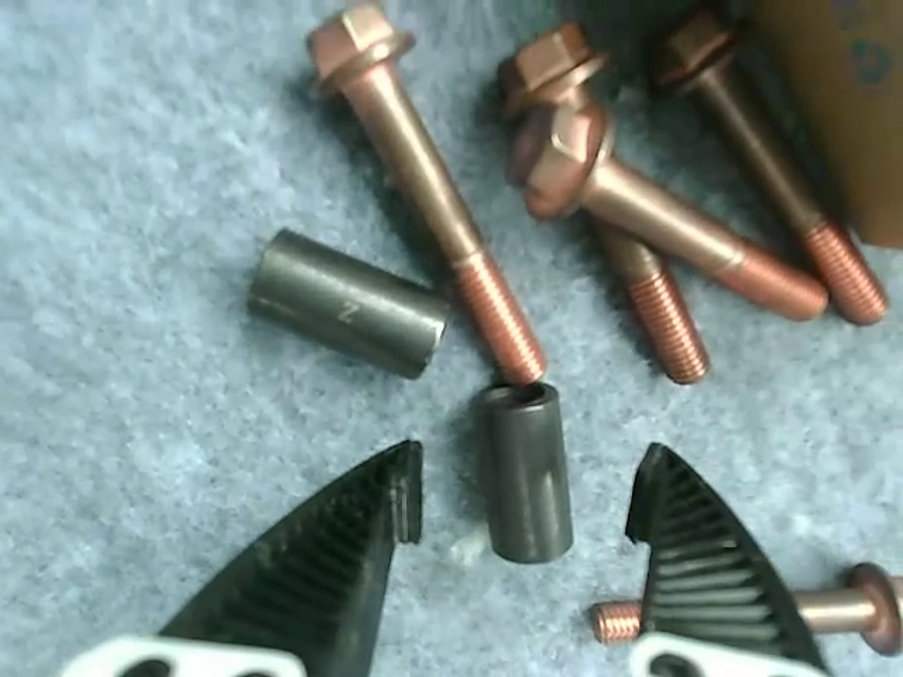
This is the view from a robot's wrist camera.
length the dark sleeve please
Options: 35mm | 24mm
35mm
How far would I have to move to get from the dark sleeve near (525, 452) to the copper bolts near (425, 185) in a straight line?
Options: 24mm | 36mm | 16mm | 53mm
53mm
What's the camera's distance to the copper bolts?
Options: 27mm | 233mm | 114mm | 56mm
114mm
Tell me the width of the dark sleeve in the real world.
17mm
